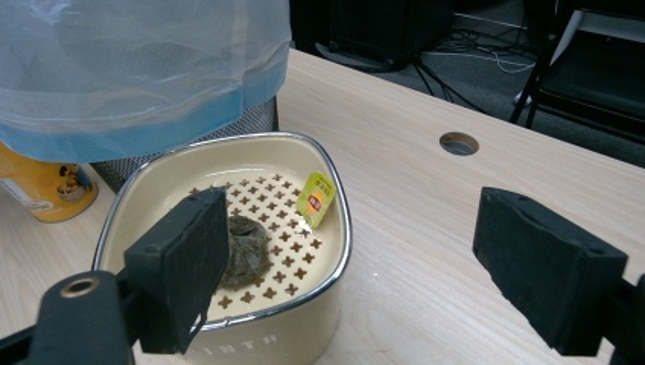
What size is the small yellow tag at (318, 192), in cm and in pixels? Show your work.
Physical span ≈ 3.1 cm
Opposite edges: (304, 217), (327, 177)
Span in pixels = sqrt((327 - 304)^2 + (217 - 177)^2) = 46 px
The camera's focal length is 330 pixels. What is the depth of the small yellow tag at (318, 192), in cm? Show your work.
Depth = focal length * physical span / span in pixels = 330 * 3.1 / 46 = 22.2 cm
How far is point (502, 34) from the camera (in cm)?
212.9
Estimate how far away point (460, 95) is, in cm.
169.4
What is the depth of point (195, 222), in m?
0.075
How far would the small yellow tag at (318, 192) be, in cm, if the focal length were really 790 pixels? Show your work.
Depth = focal length * physical span / span in pixels = 790 * 3.1 / 46 = 53.2 cm
